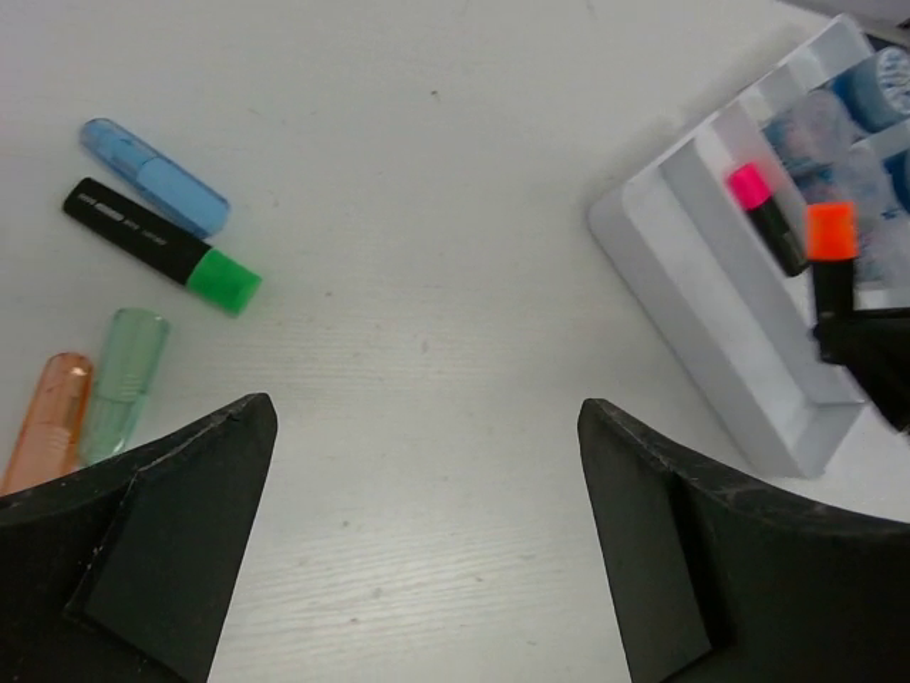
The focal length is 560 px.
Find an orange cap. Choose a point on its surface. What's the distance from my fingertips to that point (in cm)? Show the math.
Where the fingertips would meet: pixel (424, 409), depth ≈ 14.9 cm
Orange cap: pixel (832, 221), depth ≈ 33.6 cm
Forward = object depth − fingertip depth = 33.6 − 14.9 = 18.7 cm
Right of the fingertips ≈ 24.2 cm
Down from the fingertips ≈ -9.3 cm
Straight-line distance = √(forward² + right² + down²) = √(18.7² + 24.2² + (-9.3)²) = 32.0 cm
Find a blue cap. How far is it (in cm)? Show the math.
Location: (168, 188)
Edge pixels: (140, 193), (166, 157)
Apparent span = √((166 − 140)² + (193 − 157)²) = 44 px
Physical span ≈ 2.4 cm
Depth = focal length × physical span ÷ apparent span = 560 × 2.4 ÷ 44 = 30.5 cm
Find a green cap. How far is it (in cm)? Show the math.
Location: (219, 278)
Edge pixels: (196, 265), (249, 298)
Apparent span = √((249 − 196)² + (298 − 265)²) = 62 px
Physical span ≈ 3.3 cm
Depth = focal length × physical span ÷ apparent span = 560 × 3.3 ÷ 62 = 29.8 cm
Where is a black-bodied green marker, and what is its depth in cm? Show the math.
Location: (162, 245)
Edge pixels: (72, 191), (250, 298)
Apparent span = √((250 − 72)² + (298 − 191)²) = 208 px
Physical span ≈ 10.5 cm
Depth = focal length × physical span ÷ apparent span = 560 × 10.5 ÷ 208 = 28.3 cm
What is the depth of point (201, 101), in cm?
33.0
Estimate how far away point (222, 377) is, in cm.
31.4
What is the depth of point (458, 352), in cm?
36.9
